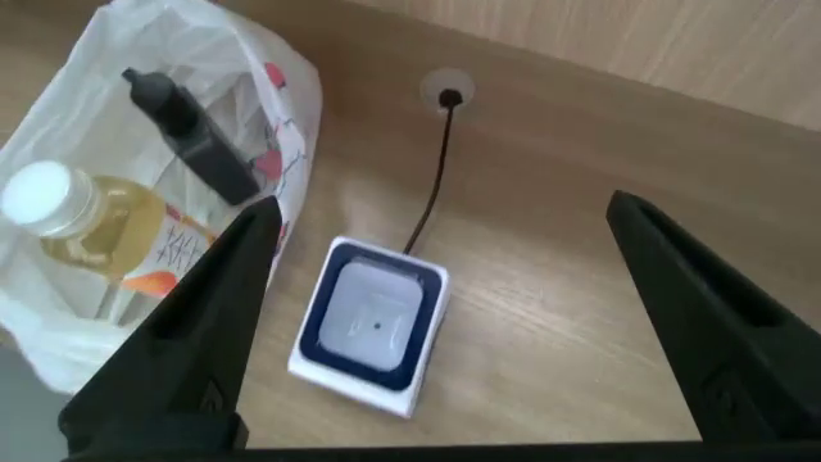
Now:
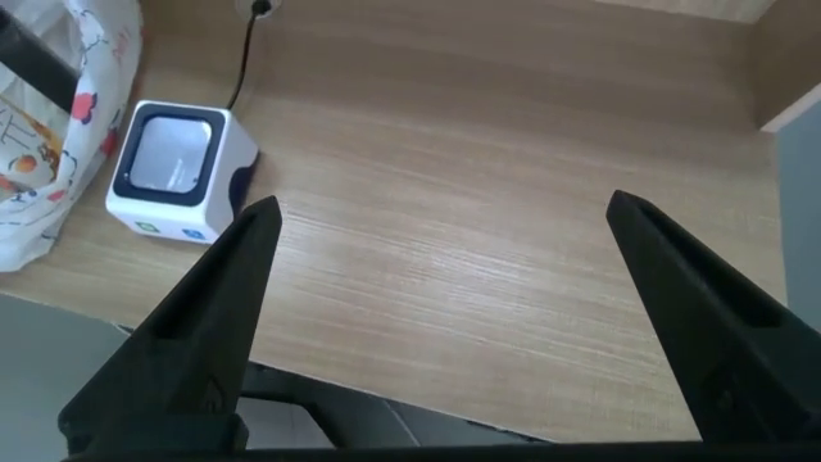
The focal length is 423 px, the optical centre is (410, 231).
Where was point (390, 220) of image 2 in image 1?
[610, 419]
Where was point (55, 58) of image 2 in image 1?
[239, 157]
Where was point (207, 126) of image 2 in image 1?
[418, 288]
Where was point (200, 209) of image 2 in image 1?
[406, 397]
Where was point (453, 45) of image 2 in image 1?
[684, 184]
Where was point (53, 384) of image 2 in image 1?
hidden
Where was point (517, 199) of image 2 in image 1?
hidden
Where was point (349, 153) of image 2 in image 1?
[557, 314]
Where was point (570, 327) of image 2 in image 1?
out of view
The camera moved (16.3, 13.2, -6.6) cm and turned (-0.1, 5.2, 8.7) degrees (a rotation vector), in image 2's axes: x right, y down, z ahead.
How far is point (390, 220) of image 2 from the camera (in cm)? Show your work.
Same point in image 1: (610, 419)
Lens distortion: small
Corrected for the turn = (610, 419) rotated by (0.1, -5.2, -8.7) degrees = (589, 382)
Shift in x = 589 - 390 = 199 px
Pixels from centre = 589 - 410 = 179 px
Depth = (focal length * move right - pixels from centre * move ahead) / shift = (423 * 16.3 - 179 * (-6.6)) / 199 = (6894.9 - (-1181.4)) / 199 = 8076.3 / 199 = 40.6 cm
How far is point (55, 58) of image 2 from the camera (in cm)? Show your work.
Same point in image 1: (239, 157)
Lens distortion: small
Corrected for the turn = (239, 157) rotated by (0.1, -5.2, -8.7) degrees = (183, 184)
Shift in x = 183 - 55 = 128 px
Pixels from centre = 183 - 410 = -227 px
Depth = (focal length * move right - pixels from centre * move ahead) / shift = (423 * 16.3 - (-227) * (-6.6)) / 128 = (6894.9 - 1498.2) / 128 = 5396.7 / 128 = 42.2 cm
